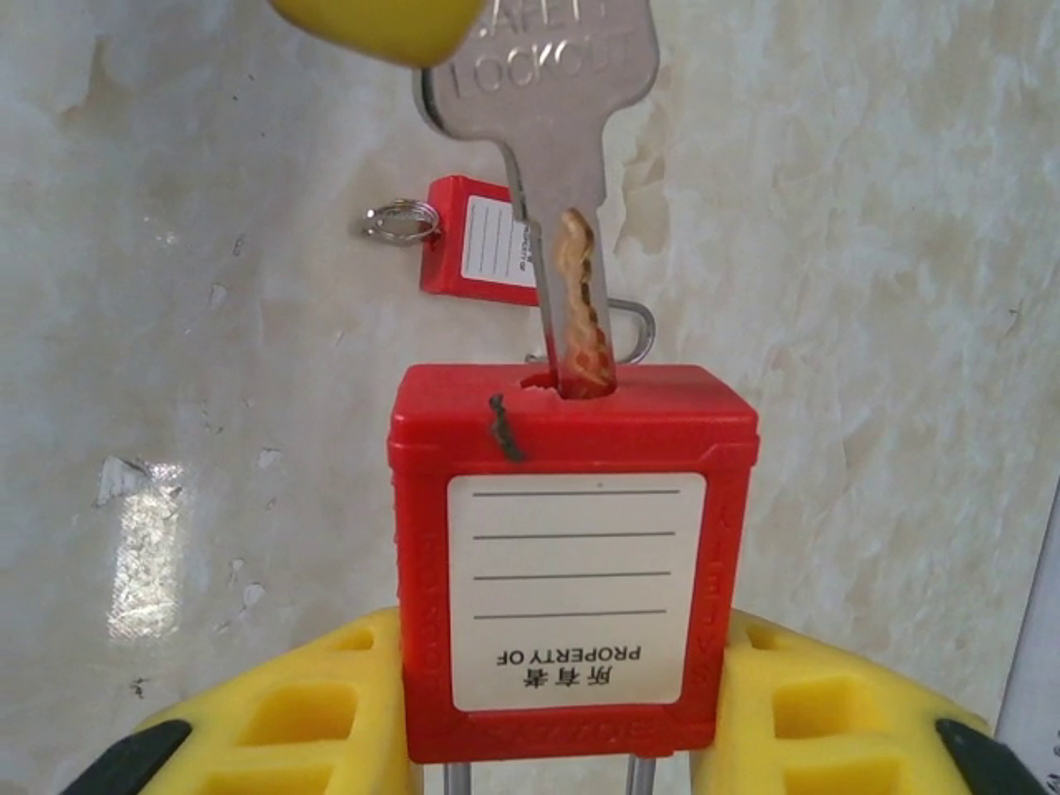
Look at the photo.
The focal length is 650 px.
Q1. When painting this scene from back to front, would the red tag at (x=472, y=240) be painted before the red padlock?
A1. yes

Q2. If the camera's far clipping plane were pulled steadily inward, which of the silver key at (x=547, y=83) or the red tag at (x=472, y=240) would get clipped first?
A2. the red tag

